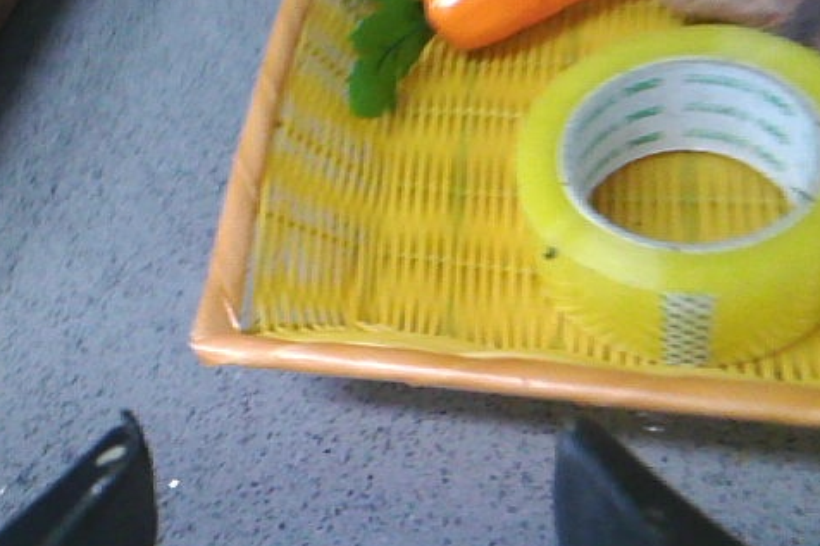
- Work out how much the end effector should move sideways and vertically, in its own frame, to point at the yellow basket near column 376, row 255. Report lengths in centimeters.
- It's 1.6 cm right and 5.1 cm down.
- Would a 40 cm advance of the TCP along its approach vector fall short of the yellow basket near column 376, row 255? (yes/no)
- No.
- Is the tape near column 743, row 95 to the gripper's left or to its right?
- Should be right.
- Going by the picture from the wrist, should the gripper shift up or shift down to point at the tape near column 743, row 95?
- Up, in its own frame.
